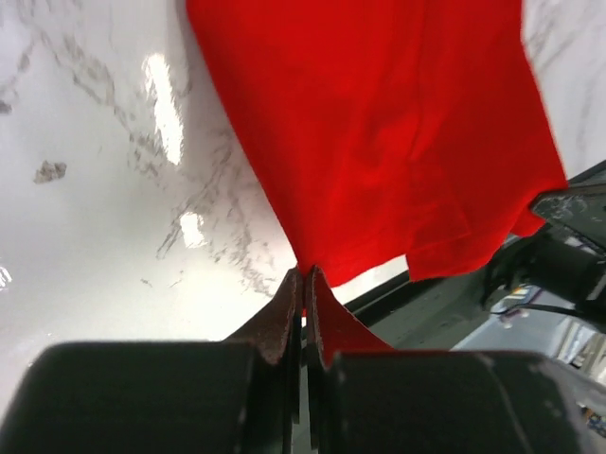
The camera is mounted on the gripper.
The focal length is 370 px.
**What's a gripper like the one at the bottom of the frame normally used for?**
It's used to grasp and hold objects so they can be picked up or moved.

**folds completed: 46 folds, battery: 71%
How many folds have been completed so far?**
46 folds have been completed.

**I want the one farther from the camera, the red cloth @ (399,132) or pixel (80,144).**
red cloth @ (399,132)

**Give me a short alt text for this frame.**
A gripper reaches toward a red cloth lying on a pale marbled surface.

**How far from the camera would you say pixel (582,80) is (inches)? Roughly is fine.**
15

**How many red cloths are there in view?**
Just one

